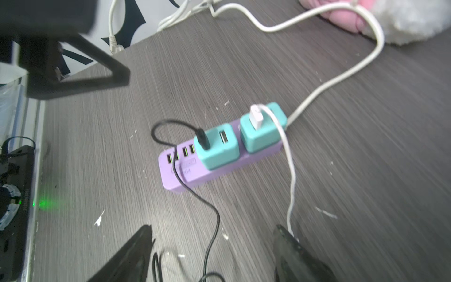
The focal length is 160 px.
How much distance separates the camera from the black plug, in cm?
13.8 centimeters
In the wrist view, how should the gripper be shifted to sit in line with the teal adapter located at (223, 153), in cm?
right: 0.3 centimeters, up: 1.2 centimeters
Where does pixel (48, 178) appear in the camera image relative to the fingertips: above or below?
above
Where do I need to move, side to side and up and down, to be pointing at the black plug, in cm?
left: 1.5 centimeters, up: 2.8 centimeters
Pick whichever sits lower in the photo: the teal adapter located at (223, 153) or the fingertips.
the fingertips
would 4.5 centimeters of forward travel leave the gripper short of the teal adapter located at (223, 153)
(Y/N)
Y
